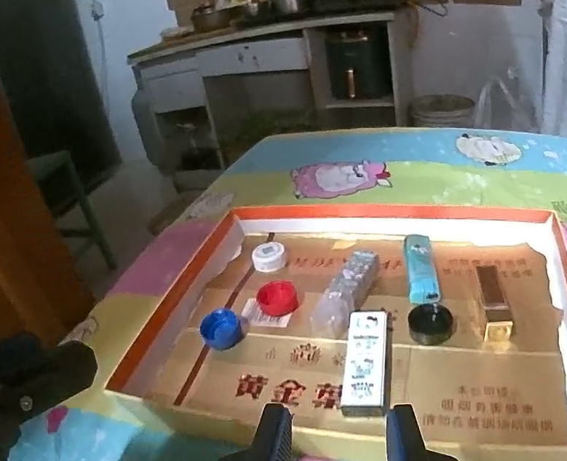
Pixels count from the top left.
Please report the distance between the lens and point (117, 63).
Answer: Maybe 259.6 centimetres.
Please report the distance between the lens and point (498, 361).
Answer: Maybe 25.1 centimetres.
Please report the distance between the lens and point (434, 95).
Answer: Maybe 194.2 centimetres.
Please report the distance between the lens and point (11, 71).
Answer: Maybe 215.1 centimetres.
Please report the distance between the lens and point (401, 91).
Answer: Maybe 166.1 centimetres.
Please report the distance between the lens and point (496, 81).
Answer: Maybe 120.7 centimetres.
